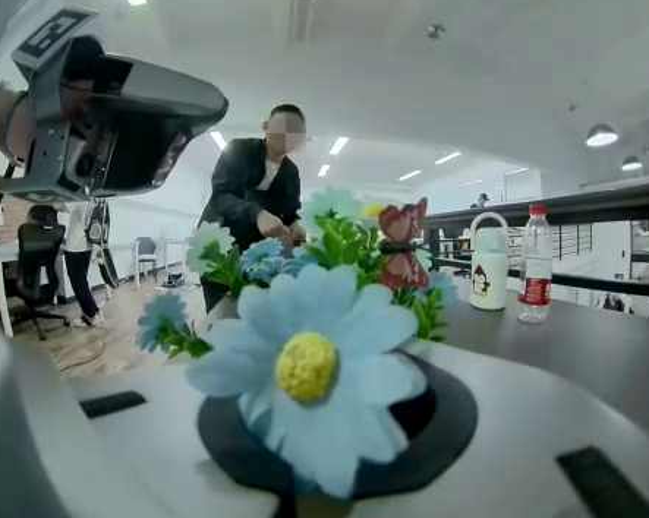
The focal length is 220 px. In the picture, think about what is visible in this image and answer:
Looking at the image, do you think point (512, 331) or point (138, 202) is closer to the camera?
point (512, 331)

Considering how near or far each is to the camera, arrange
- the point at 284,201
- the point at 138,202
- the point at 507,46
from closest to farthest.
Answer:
the point at 284,201, the point at 507,46, the point at 138,202

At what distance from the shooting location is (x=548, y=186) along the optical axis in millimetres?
3414

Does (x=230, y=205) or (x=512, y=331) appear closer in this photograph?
(x=512, y=331)

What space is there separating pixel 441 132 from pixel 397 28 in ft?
5.093

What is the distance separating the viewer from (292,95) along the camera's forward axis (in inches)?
87.66

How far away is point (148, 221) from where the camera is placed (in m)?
4.132

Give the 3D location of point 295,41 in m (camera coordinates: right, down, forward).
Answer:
(-0.434, -2.699, 1.994)

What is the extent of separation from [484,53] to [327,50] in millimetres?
2386

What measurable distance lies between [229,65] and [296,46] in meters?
0.886

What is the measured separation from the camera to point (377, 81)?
2.266m

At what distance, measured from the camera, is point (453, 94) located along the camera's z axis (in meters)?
2.387

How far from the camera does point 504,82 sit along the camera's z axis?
7.579ft

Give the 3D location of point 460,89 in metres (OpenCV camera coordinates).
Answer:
(2.041, -2.488, 2.365)

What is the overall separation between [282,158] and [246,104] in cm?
184.5

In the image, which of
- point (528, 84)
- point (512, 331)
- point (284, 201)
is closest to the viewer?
point (512, 331)

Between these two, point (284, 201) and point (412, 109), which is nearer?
point (284, 201)

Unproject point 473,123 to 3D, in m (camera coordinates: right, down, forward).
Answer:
(2.307, -2.032, 2.571)

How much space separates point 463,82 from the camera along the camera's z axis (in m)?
2.323

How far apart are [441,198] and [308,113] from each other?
181.13 inches

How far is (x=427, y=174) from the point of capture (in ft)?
17.159

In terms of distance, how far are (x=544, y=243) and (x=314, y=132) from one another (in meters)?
2.635

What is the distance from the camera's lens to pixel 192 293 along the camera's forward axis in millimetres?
3426
